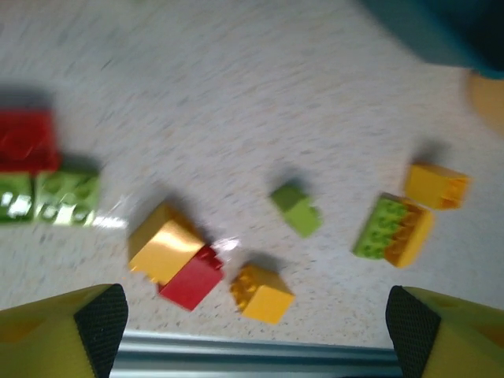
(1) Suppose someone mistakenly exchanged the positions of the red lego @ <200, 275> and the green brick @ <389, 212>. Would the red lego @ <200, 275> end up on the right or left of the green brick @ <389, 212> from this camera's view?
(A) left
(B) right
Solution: (B)
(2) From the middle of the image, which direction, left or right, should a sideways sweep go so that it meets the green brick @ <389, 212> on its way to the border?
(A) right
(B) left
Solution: (A)
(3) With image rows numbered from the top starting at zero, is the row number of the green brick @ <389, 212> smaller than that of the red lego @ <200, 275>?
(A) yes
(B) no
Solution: (A)
